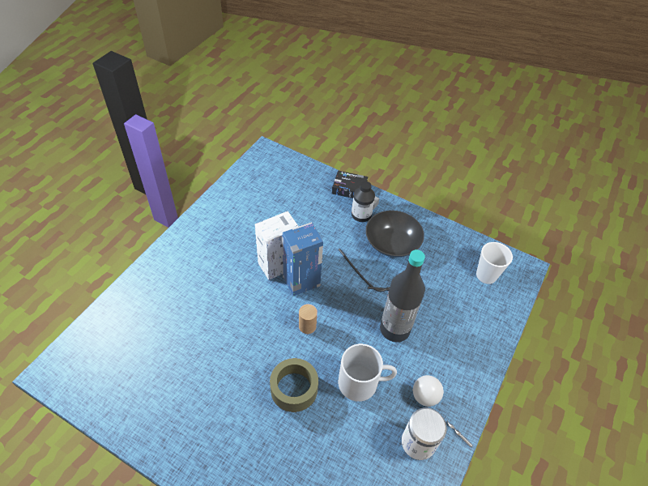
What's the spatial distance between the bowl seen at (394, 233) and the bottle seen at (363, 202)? 0.13 m
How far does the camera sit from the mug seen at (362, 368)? 1.26 m
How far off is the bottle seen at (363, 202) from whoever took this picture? 1.48 m
